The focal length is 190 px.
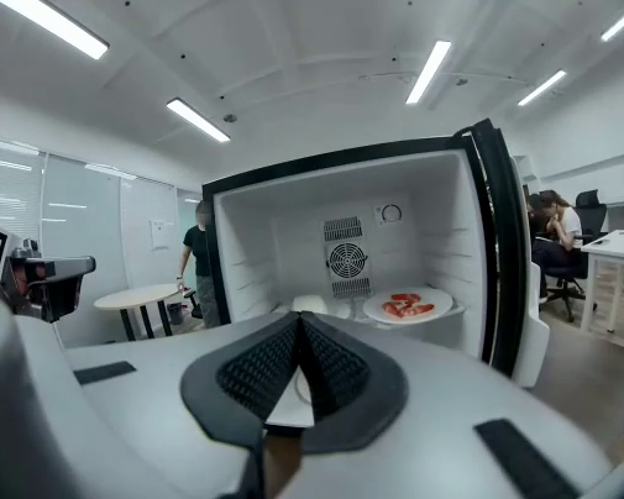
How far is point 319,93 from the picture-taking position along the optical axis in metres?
2.679

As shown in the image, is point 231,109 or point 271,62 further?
point 231,109

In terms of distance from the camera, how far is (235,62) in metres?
1.784

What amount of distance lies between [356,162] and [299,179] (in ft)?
0.269

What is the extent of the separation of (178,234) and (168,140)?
6.009 ft

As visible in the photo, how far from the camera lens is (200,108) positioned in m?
2.421

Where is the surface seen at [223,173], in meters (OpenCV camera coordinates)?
(-1.995, -1.666, 3.684)

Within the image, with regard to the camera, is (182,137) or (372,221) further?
(182,137)

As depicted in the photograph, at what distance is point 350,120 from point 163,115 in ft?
11.448

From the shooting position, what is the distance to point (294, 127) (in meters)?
3.270

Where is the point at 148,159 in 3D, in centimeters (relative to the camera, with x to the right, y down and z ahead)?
(-270.6, -140.4, 223.5)

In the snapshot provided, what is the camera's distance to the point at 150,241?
7.686 ft

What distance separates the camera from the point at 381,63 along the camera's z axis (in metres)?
2.053

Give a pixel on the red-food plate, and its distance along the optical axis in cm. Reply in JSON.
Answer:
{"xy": [408, 308], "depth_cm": 31.4}

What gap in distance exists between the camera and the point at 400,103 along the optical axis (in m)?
2.888

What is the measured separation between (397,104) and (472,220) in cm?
418.7

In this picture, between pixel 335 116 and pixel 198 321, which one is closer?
pixel 198 321

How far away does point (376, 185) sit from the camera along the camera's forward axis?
330mm
